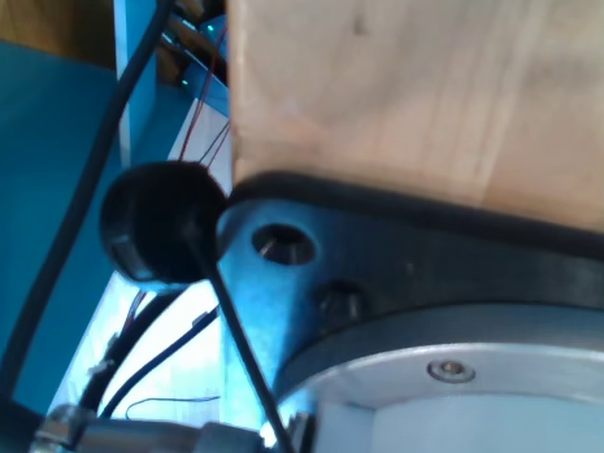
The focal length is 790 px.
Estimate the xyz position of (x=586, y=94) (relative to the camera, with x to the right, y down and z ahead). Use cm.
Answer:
(4.1, -1.9, 11.2)

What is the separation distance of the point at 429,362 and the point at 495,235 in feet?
0.09

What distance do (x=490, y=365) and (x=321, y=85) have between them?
0.191 ft

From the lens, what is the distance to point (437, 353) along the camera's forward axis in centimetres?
14.1

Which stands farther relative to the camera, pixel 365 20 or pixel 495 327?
pixel 495 327

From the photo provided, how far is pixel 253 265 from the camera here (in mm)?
151

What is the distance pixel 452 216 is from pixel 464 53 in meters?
0.03

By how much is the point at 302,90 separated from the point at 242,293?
51mm

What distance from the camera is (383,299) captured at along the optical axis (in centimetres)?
14.9

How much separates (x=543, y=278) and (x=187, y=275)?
0.217 feet

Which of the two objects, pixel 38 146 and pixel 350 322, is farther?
pixel 38 146

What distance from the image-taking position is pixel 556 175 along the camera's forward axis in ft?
0.41

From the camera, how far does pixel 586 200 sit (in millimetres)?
128

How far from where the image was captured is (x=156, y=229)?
148 millimetres

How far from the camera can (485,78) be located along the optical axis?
11.4cm

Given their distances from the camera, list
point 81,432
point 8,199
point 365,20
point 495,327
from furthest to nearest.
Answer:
point 8,199 → point 81,432 → point 495,327 → point 365,20

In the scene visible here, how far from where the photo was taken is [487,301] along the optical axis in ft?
0.45

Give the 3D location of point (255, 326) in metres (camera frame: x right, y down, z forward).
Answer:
(-0.010, 0.021, 0.166)

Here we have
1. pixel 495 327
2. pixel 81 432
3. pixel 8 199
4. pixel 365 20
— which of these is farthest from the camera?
pixel 8 199

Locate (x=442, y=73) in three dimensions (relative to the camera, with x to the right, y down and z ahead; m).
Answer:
(0.021, -0.022, 0.114)

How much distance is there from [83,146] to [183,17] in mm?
246

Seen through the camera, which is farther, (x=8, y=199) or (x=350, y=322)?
(x=8, y=199)

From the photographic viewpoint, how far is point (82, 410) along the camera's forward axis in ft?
0.54
